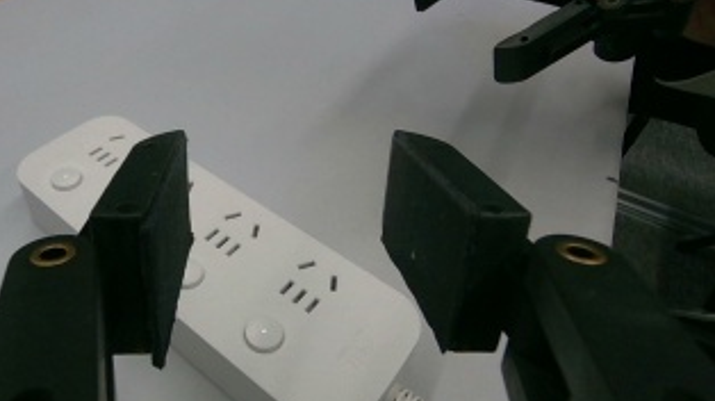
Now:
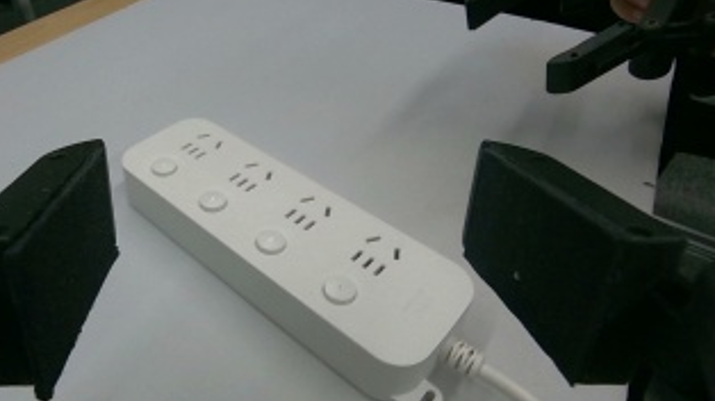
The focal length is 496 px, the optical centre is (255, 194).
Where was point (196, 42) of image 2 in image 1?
[125, 19]
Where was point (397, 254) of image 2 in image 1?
[334, 283]
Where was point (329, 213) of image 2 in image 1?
[256, 232]
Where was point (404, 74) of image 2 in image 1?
[354, 54]
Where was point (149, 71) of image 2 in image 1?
[67, 55]
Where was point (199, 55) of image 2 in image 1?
[126, 35]
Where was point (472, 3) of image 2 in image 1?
out of view
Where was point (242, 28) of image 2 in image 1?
[177, 2]
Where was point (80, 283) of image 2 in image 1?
on the gripper
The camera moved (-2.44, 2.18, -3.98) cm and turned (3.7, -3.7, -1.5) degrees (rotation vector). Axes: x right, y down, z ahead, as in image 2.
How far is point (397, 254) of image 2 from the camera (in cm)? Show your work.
Same point in image 1: (334, 283)
Lens distortion: small
Without the rotation = (334, 283) rotated by (-3.7, 3.7, 1.5) degrees = (366, 320)
Parallax in y = 320 - 254 = 66 px
Pixels from centre = 320 - 194 = 126 px
Depth = (focal length * move down - pixels from centre * move ahead) / parallax = (496 * 2.18 - 126 * (-3.98)) / 66 = (1081.28 - (-501.48)) / 66 = 1582.76 / 66 = 24.0 cm
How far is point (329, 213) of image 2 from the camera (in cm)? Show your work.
Same point in image 1: (256, 232)
Lens distortion: small
Without the rotation = (256, 232) rotated by (-3.7, 3.7, 1.5) degrees = (287, 265)
Parallax in y = 265 - 213 = 52 px
Pixels from centre = 265 - 194 = 71 px
Depth = (focal length * move down - pixels from centre * move ahead) / parallax = (496 * 2.18 - 71 * (-3.98)) / 52 = (1081.28 - (-282.58)) / 52 = 1363.86 / 52 = 26.2 cm
